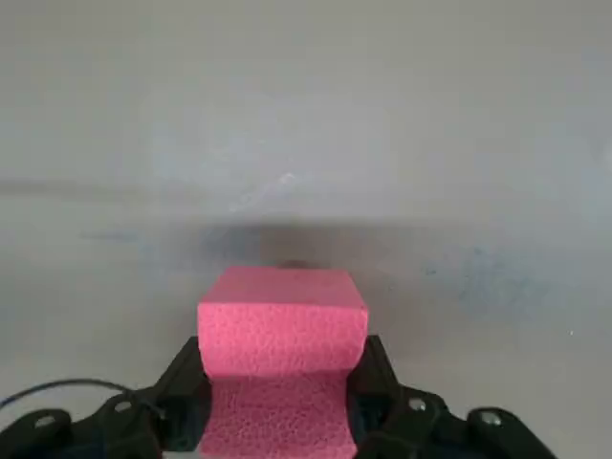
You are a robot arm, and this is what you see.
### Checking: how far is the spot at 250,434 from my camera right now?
12.3 centimeters or so.

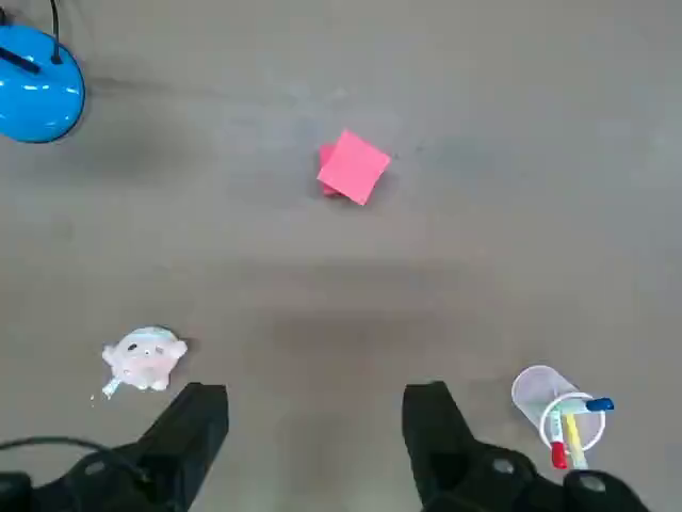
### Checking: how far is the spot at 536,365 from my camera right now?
63.7 centimeters or so.

